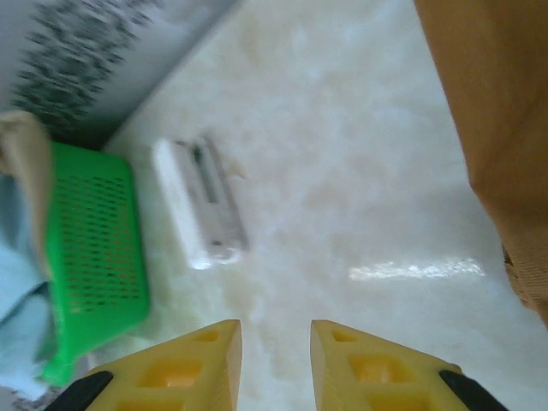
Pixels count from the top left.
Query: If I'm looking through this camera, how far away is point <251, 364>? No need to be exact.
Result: 26 centimetres
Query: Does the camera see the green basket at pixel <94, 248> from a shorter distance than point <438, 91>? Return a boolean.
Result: false
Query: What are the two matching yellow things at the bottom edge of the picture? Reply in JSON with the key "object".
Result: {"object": "gripper fingers"}
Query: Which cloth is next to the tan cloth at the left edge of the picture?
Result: the light blue cloth
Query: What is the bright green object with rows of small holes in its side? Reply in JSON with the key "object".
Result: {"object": "basket"}
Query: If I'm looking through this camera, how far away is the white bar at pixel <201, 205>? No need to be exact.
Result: 24 centimetres
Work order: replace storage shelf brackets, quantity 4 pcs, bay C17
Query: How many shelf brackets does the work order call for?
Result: 4 pcs
